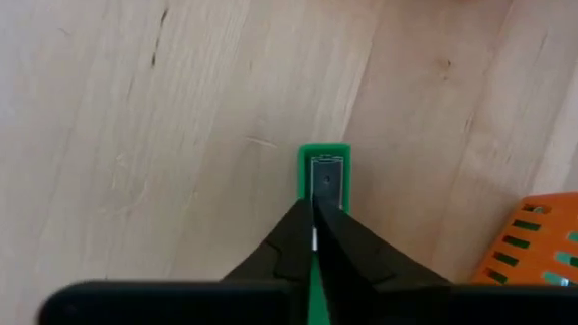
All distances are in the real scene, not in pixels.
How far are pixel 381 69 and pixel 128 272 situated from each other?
0.11m

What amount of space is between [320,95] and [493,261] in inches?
3.41

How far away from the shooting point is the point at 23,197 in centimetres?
10.5

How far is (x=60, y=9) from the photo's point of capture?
0.10 m

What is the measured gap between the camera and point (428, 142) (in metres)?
0.12

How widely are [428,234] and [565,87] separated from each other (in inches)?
3.00

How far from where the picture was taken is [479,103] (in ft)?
0.40

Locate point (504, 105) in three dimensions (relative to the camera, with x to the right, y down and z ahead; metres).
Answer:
(0.080, -0.021, 0.121)

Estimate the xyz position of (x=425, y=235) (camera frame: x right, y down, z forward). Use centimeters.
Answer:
(5.0, 2.7, 12.1)

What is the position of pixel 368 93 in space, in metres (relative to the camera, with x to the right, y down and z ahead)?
(0.028, -0.025, 0.116)

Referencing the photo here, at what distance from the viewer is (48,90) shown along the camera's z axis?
0.341 ft

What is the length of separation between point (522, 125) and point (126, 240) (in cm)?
14.8

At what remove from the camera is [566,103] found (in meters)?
0.12

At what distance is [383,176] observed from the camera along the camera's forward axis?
4.65 inches

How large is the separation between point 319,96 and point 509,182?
0.258ft

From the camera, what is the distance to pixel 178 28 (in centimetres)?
10.8

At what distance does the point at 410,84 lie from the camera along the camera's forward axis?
4.62 inches

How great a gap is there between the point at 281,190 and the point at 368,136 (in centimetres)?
3.6
